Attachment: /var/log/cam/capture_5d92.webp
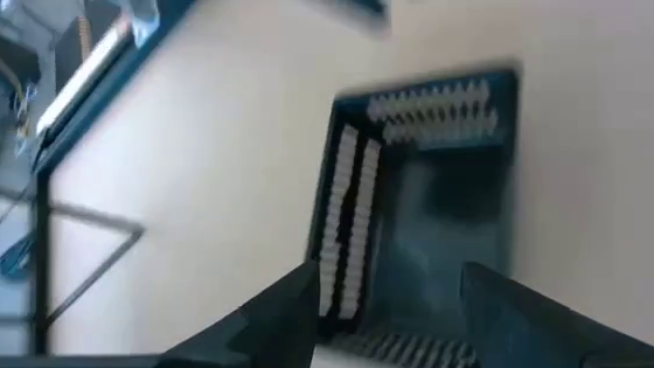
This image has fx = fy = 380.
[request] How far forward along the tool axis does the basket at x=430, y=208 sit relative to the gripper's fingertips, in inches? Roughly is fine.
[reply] 6 in.
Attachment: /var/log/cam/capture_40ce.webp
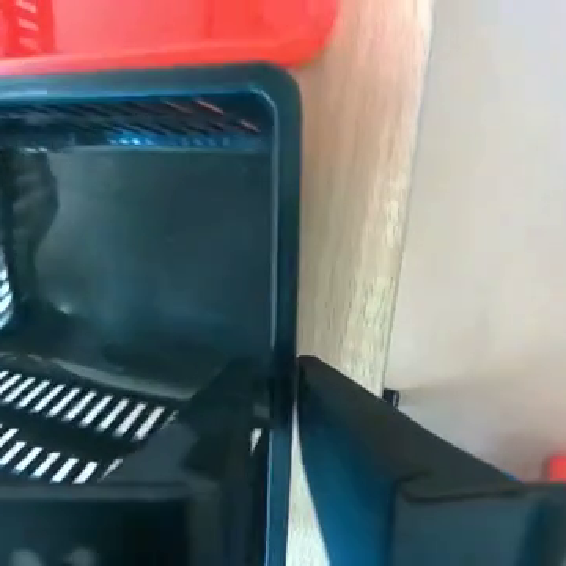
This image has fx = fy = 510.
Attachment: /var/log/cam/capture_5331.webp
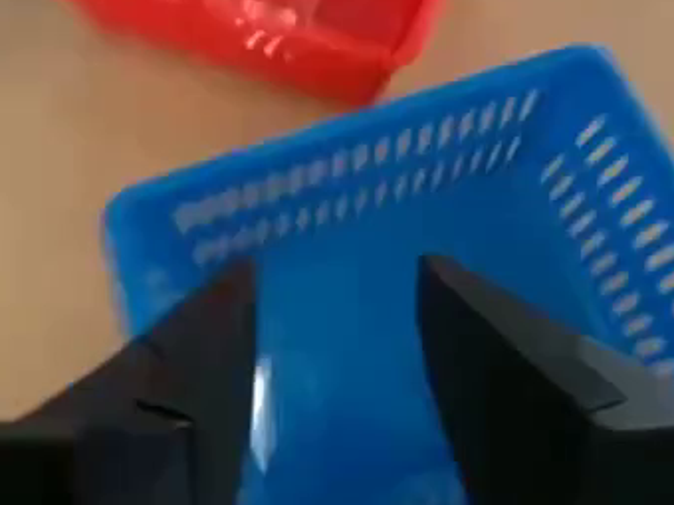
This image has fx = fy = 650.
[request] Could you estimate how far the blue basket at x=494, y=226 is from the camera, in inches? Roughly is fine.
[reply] 9 in.
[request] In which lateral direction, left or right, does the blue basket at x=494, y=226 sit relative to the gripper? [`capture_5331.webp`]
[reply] Right.
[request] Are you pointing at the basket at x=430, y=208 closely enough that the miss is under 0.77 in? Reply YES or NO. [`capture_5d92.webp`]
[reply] NO.
